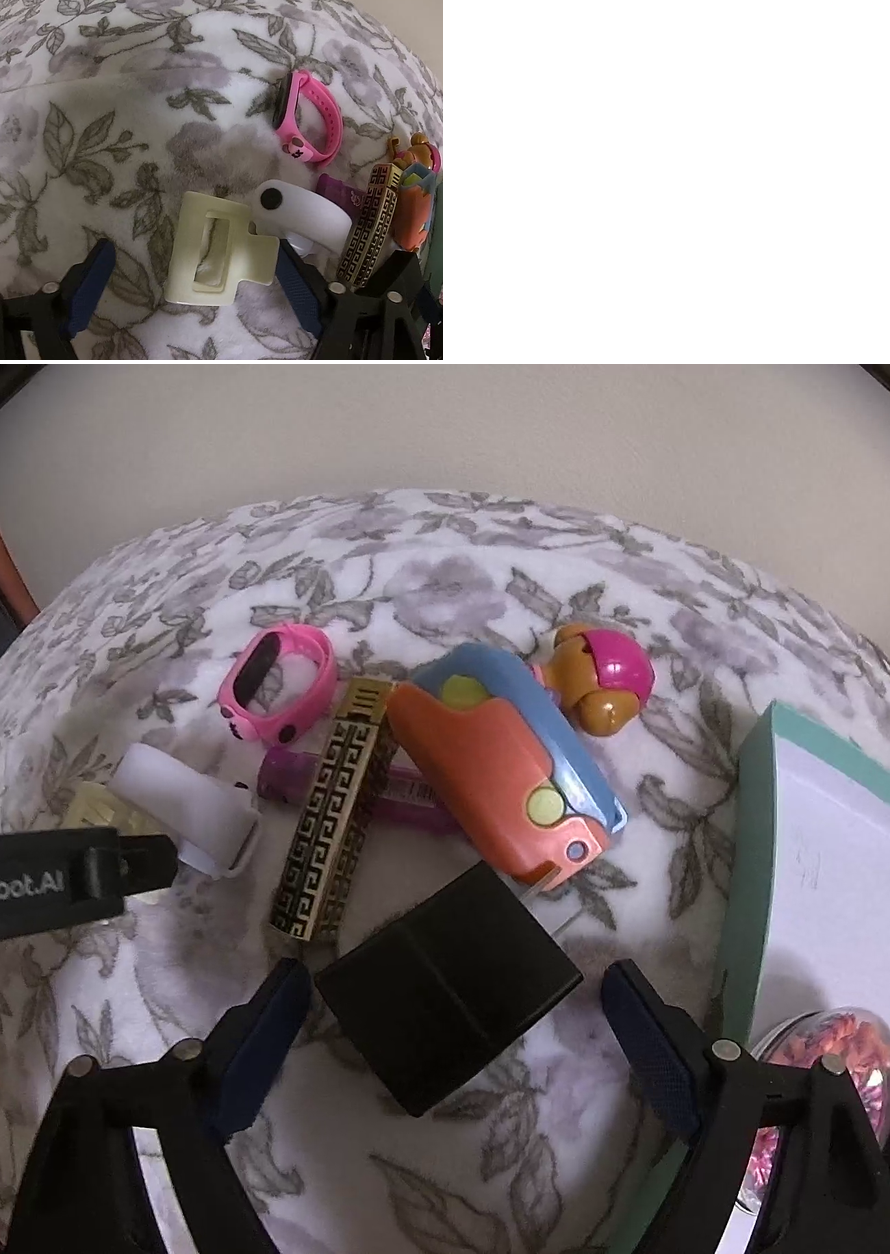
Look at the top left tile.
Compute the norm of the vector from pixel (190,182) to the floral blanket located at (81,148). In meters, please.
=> ~0.073 meters
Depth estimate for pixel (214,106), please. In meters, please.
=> That's 0.142 meters.
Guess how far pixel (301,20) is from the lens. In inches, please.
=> About 7.2 inches from the camera.
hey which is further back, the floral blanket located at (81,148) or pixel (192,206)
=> The floral blanket located at (81,148) lies farther out.
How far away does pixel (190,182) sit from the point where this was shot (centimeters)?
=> It's 13.0 centimeters away.
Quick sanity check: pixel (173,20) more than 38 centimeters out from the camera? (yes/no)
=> no
